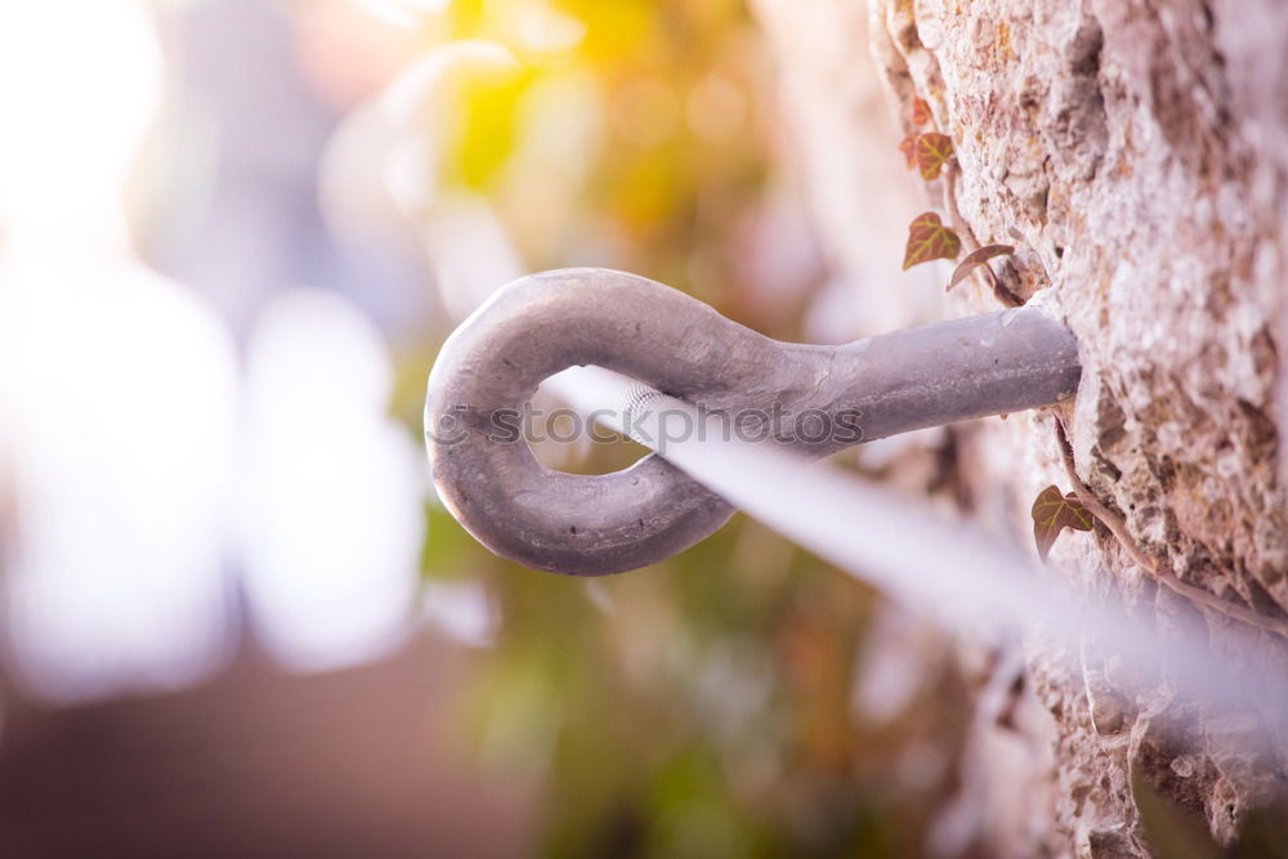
1. How far from the camera would you say the ivy leaf seen at (1056, 518) is?
273 mm.
2. In this picture, how far from the camera is the metal loop of bolt seen at (698, 377)?
239 mm.
3. If I'm looking through this camera, how far away is the spot at pixel (1228, 711)?
254 mm.
4. Estimate depth: the spot at pixel (707, 501).
245 mm.
5. Depth reading at the spot at pixel (1177, 393)?
233 mm.
6. How far is the spot at pixel (617, 350) from where the picture was taken?
234 mm.
